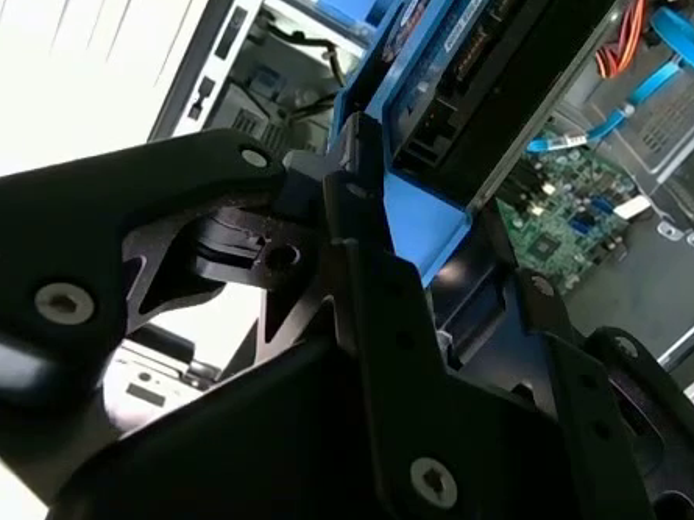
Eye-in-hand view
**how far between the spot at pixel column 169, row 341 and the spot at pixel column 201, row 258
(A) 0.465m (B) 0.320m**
B

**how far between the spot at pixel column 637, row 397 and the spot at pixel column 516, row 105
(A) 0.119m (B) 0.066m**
B

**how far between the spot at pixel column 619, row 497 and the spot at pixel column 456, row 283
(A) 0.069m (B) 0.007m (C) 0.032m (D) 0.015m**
A

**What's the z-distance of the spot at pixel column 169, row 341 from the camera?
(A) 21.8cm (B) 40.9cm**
B

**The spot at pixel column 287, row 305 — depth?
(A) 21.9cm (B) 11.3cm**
B

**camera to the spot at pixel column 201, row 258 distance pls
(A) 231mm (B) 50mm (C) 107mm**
C

